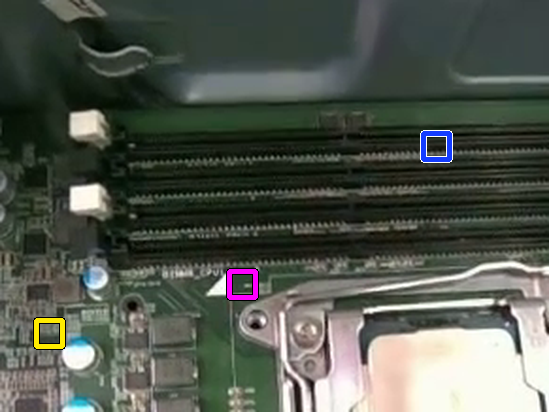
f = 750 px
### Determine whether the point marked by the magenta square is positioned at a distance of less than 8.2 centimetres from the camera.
No.

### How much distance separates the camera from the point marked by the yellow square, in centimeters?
~19.2 centimetres.

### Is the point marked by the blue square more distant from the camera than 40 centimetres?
No.

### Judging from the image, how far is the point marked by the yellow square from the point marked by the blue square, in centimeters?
~11.7 centimetres.

